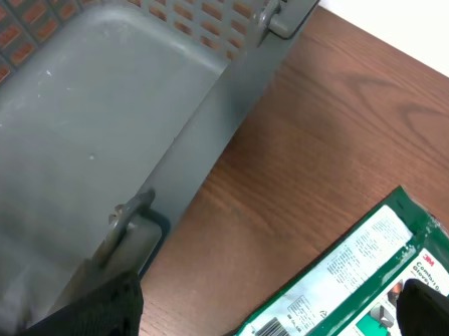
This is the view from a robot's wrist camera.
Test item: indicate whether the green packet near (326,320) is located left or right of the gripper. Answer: right
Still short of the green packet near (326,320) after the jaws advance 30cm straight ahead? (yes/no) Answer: No
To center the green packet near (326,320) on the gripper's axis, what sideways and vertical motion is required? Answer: 6.7cm to the right, then 22.2cm down
